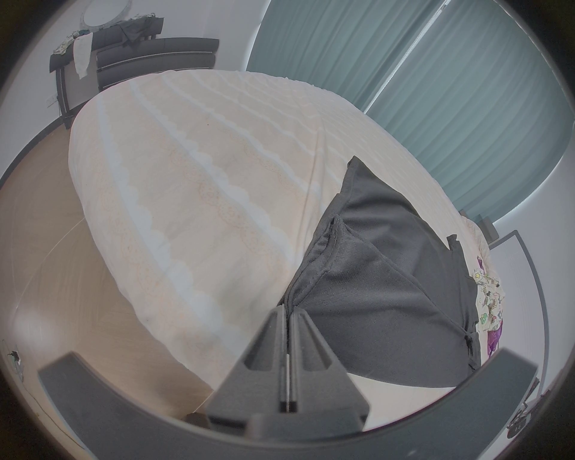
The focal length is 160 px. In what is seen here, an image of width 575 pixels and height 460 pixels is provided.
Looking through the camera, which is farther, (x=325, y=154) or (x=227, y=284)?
(x=325, y=154)

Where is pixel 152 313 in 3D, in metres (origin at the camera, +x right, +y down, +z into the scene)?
(-0.088, 0.054, 0.075)

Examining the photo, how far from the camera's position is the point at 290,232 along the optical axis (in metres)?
0.139

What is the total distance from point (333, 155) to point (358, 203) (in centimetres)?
12.2

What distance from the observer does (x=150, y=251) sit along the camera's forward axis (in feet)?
0.291

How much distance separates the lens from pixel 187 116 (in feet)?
0.555

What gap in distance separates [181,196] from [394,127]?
172.4 cm

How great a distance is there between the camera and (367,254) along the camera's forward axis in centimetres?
14.6

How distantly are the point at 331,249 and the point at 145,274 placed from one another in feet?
0.488

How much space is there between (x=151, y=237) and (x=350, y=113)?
0.875m

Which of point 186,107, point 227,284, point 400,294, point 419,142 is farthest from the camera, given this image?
point 419,142

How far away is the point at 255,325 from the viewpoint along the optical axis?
92mm

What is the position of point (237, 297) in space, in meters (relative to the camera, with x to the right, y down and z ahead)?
(-0.033, 0.045, 0.097)

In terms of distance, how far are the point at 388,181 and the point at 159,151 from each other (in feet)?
1.366

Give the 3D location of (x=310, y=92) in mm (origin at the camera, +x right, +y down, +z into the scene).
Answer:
(107, -624, 558)

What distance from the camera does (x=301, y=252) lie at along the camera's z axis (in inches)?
5.21

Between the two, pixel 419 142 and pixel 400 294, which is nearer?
pixel 400 294

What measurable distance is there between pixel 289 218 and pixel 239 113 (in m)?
0.218

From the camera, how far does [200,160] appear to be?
0.458 feet

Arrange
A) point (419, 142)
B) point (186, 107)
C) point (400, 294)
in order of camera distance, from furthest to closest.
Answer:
point (419, 142) → point (186, 107) → point (400, 294)

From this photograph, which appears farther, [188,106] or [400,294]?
[188,106]

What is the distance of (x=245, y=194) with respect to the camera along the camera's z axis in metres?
0.140

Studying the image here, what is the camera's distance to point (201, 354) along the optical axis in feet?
0.251
